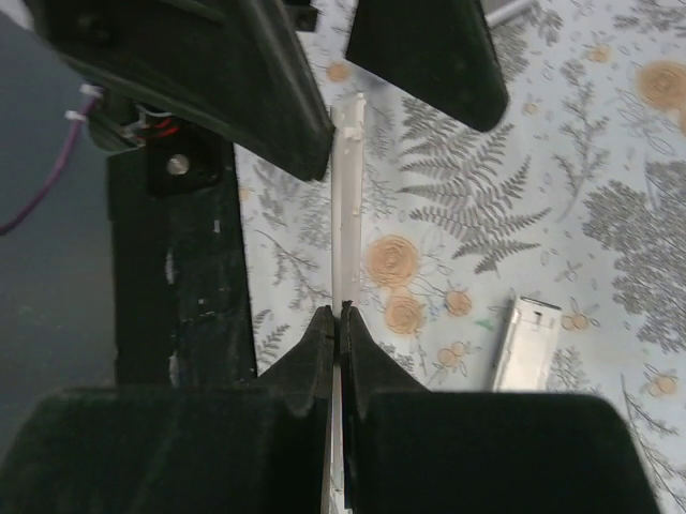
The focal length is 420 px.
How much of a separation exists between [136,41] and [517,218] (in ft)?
0.879

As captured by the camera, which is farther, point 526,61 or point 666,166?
point 526,61

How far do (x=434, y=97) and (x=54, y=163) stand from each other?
16.04 inches

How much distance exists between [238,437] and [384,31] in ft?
0.543

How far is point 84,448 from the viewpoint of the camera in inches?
1.23

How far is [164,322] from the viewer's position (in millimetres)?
343

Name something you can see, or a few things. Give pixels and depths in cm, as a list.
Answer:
- black rail [162, 269]: 35.5 cm

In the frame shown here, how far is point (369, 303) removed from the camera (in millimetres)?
313

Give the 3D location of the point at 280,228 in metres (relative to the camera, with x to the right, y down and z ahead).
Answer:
(-0.051, -0.027, 0.340)

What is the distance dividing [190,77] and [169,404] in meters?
0.089

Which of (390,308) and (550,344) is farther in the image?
(390,308)

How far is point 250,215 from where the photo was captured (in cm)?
34.8

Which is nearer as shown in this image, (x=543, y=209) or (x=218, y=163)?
(x=543, y=209)

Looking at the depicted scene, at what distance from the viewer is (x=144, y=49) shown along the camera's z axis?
0.106 metres

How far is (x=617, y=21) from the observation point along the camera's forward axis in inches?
12.67

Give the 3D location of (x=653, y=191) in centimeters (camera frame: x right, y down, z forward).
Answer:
(21.5, -4.9, 28.9)

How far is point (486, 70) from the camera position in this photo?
139mm

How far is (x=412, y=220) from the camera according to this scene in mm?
320
